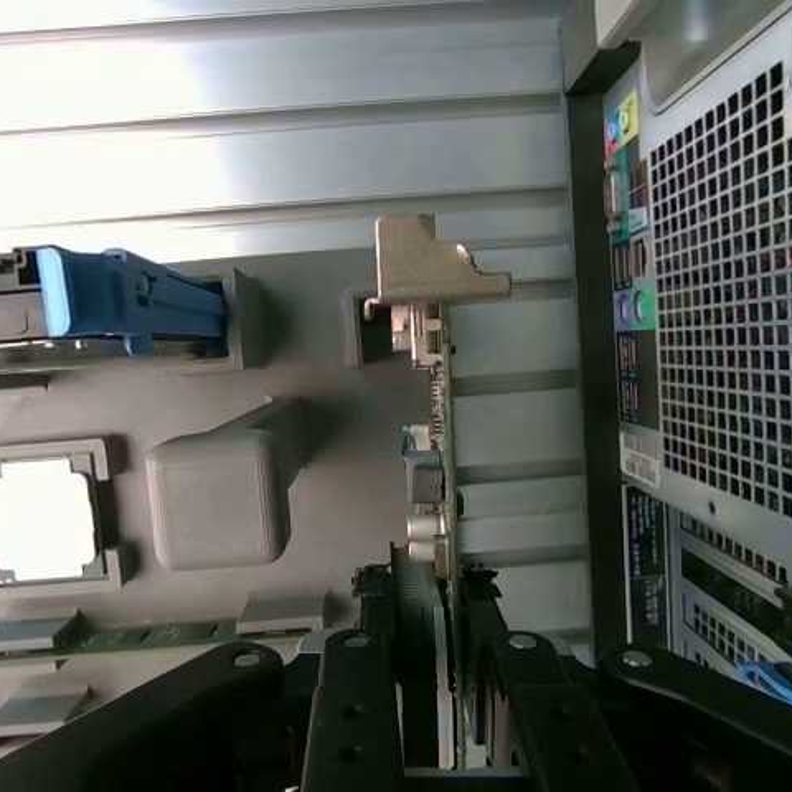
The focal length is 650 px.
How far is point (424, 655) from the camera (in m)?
0.127
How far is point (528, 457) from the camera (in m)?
0.290
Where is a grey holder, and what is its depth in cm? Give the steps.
Pixel: (220, 482)
Edges: (222, 426), (238, 567)
Size in pixels = sqrt((238 - 222)^2 + (567 - 426)^2) = 142 px
True size ≈ 3.2 cm
Depth = focal length * true size / size in pixels = 650 * 3.2 / 142 = 14.6 cm
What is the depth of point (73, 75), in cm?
27.4
